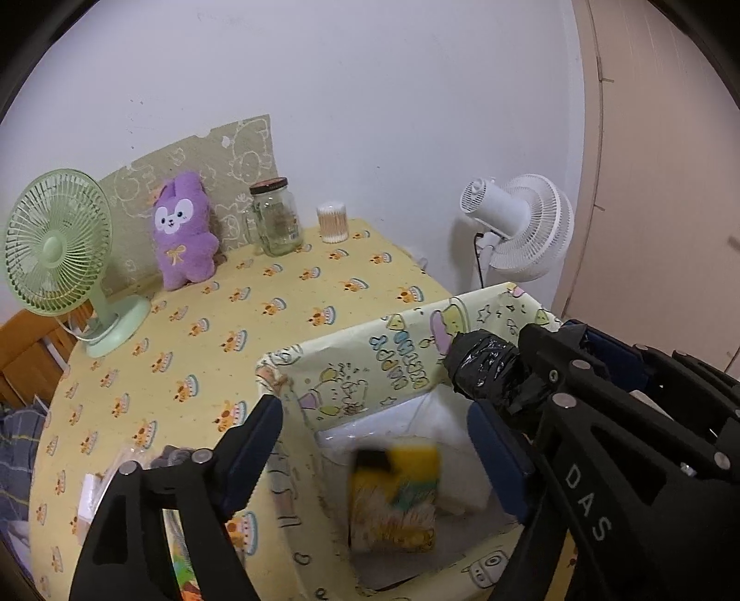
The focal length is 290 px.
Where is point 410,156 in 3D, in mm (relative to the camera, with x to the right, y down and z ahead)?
(87, -397, 590)

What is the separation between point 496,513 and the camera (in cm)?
15.0

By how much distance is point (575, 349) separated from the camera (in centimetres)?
8.4

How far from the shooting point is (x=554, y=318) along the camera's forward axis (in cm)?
16.7

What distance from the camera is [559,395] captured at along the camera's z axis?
0.062 metres

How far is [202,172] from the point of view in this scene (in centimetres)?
44.5

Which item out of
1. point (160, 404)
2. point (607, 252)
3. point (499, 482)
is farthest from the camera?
point (607, 252)

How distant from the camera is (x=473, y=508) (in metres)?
0.146

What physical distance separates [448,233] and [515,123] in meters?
0.419

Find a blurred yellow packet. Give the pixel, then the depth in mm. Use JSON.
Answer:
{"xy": [393, 499], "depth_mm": 136}

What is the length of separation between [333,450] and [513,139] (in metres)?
0.894

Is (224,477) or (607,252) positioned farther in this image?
(607,252)

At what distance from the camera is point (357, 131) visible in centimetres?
51.8

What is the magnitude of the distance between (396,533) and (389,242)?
1.514 feet

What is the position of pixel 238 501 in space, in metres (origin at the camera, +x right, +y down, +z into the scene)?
(-0.039, 0.052, 0.064)

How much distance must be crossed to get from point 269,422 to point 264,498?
141 mm

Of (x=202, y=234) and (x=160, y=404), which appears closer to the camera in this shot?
(x=160, y=404)

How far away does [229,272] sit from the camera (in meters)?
0.479
